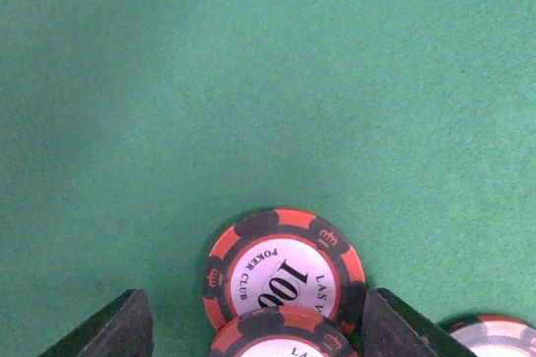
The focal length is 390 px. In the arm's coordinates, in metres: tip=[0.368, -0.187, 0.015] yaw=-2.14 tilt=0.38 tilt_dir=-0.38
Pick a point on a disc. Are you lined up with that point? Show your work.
Disc: pixel (284, 355)
Going straight down, the gripper lands at: (254, 313)
Gap right in the image ≈ 0.008 m
Gap up in the image ≈ -0.008 m
Image right, in the arm's axes = (cos(yaw), sin(yaw)) = (cos(-2.14), sin(-2.14)) = (-0.539, -0.842)
Image up, in the arm's axes = (-sin(yaw), cos(yaw)) = (0.842, -0.539)
Move = gap right × image right + gap up × image up = 0.008 × (-0.539, -0.842) + (-0.008) × (0.842, -0.539) = (-0.011, -0.002) m
New position = tip + move = (0.368, -0.187) + (-0.011, -0.002) = (0.357, -0.189) m
Distance to move = √((-0.011)² + (-0.002)²) = 0.011 m
Lined up (within 0.02 m)? 0.011 < 0.02, so yes
